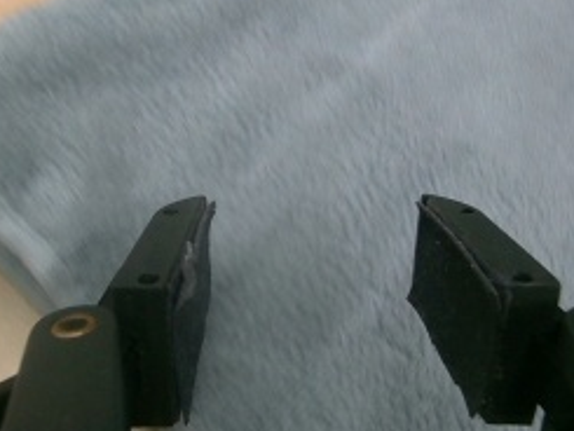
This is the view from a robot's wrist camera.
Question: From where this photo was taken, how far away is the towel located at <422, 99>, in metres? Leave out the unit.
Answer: 0.187

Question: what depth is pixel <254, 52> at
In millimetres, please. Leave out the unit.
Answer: 171

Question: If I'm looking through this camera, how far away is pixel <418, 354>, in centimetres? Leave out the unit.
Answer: 12.1

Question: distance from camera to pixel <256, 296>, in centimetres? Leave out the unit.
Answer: 11.9

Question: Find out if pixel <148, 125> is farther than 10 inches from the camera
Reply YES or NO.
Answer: NO

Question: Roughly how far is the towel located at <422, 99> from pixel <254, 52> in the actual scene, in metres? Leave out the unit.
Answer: 0.064

